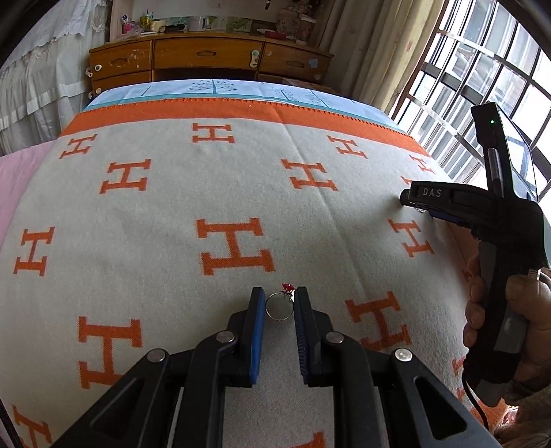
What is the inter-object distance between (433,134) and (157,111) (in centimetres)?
91.3

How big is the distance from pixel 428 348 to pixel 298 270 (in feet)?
0.408

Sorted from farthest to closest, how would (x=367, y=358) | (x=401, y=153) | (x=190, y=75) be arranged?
(x=190, y=75) > (x=401, y=153) > (x=367, y=358)

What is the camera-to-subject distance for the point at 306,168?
8.72 inches

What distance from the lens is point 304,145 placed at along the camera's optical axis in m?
0.252

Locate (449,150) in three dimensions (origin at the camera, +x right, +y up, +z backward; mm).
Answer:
(653, 291, -630)

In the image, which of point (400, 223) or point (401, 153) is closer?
point (400, 223)

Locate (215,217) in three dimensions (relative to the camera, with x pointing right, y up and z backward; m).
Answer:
(-0.044, 0.005, -0.159)

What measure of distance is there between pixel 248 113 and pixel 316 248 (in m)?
0.218

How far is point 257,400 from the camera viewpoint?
0.295ft

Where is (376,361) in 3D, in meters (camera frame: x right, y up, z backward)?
(0.038, -0.050, -0.066)

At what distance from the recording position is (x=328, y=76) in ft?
3.171

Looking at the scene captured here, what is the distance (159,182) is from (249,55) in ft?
3.198

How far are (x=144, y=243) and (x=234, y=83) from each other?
0.379 meters

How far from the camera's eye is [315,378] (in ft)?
0.205

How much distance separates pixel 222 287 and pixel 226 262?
17 millimetres

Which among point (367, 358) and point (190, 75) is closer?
point (367, 358)

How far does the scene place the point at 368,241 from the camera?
17.8 cm

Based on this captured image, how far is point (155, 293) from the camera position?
0.114m

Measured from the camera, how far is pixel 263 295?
0.369 ft

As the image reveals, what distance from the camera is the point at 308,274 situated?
14.6cm

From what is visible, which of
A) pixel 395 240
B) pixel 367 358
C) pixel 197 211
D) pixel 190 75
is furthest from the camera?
pixel 190 75

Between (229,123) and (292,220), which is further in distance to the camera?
(229,123)
